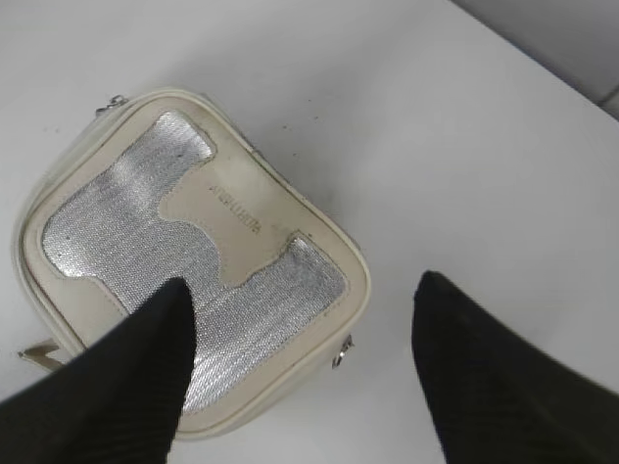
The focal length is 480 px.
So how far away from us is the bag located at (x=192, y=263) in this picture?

25.2 centimetres

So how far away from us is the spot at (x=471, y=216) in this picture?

38.9 centimetres

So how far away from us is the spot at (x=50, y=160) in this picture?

41.3 centimetres

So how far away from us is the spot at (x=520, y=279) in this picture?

37.2 centimetres

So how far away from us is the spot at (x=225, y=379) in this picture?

22.3 centimetres

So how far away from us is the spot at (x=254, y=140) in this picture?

41.4 centimetres

